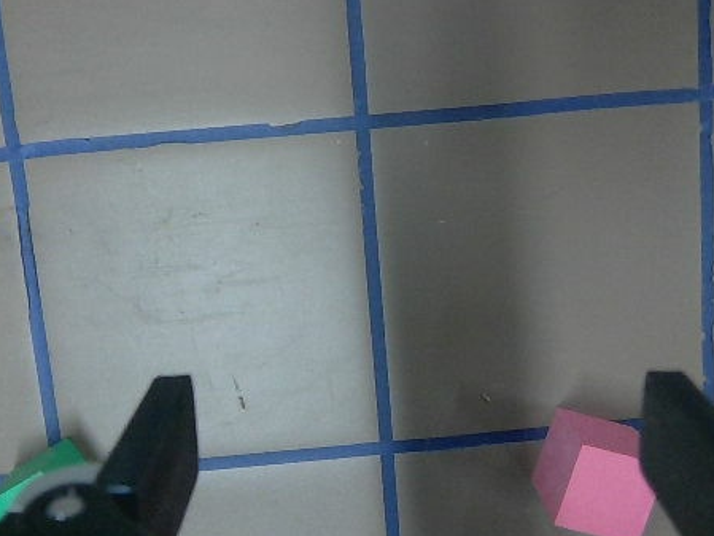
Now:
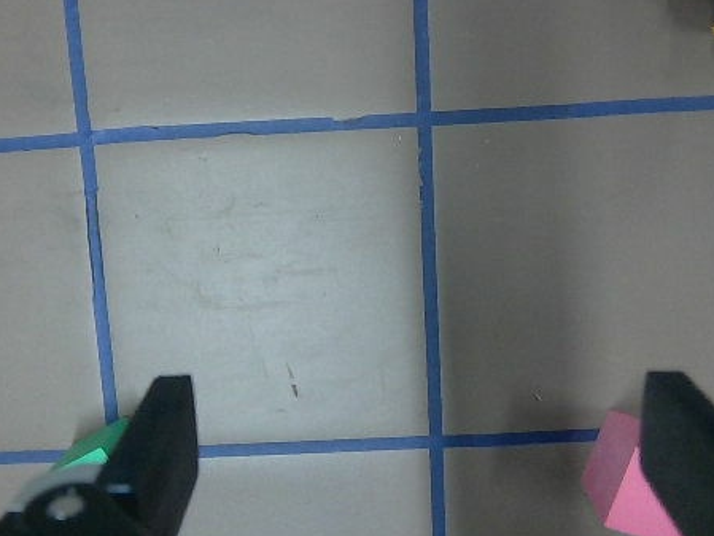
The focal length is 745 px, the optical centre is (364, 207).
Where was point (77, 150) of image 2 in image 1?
[6, 165]
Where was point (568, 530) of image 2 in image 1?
[522, 529]
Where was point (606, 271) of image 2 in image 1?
[550, 269]
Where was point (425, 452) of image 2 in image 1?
[376, 459]
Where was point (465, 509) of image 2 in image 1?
[418, 514]
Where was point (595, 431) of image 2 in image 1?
[545, 430]
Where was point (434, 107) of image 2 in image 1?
[372, 110]
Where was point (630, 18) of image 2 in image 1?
[564, 16]
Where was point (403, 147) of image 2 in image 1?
[341, 151]
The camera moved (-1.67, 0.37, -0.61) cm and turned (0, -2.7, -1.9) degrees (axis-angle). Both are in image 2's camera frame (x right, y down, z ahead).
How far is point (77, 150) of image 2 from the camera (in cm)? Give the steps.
Same point in image 1: (6, 165)
Lens distortion: small
With the camera's turn undone = (6, 165) rotated by (0, 2.7, 1.9) degrees = (50, 155)
Shift in x = 50 − 77 = -27 px
Pixels from centre = 50 − 364 = -314 px
Depth = (focal length × move right − pixels from centre × move ahead) ÷ shift = (745 × (-1.67) − (-314) × (-0.61)) ÷ (-27) = (-1244.15 − 191.54) ÷ (-27) = -1435.69 ÷ (-27) = 53.2 cm
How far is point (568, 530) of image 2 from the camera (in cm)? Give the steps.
Same point in image 1: (522, 529)
Lens distortion: small
With the camera's turn undone = (522, 529) rotated by (0, 2.7, 1.9) degrees = (548, 538)
Shift in x = 548 − 568 = -20 px
Pixels from centre = 548 − 364 = 184 px
Depth = (focal length × move right − pixels from centre × move ahead) ÷ shift = (745 × (-1.67) − 184 × (-0.61)) ÷ (-20) = (-1244.15 − (-112.24)) ÷ (-20) = -1131.91 ÷ (-20) = 56.6 cm
